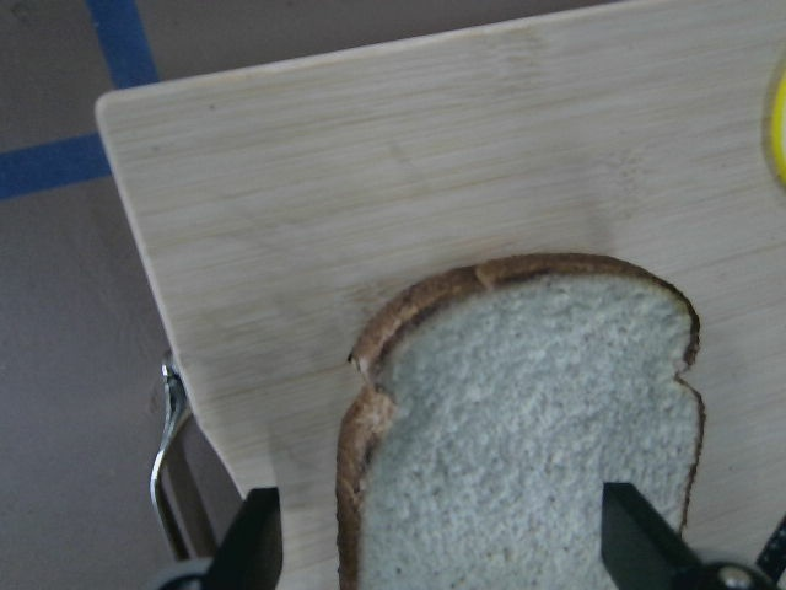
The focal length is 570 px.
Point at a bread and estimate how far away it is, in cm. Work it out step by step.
Location: (522, 384)
Edge pixels: (343, 422), (703, 422)
Size in the image = 703 − 343 = 360 px
Physical size ≈ 10.2 cm
Depth = focal length × physical size / size in the image = 570 × 10.2 / 360 = 16.1 cm
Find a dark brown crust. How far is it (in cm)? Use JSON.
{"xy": [370, 417], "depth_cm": 14.4}
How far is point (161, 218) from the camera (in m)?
0.127
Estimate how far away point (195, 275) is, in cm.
13.2
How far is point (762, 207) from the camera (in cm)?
16.4
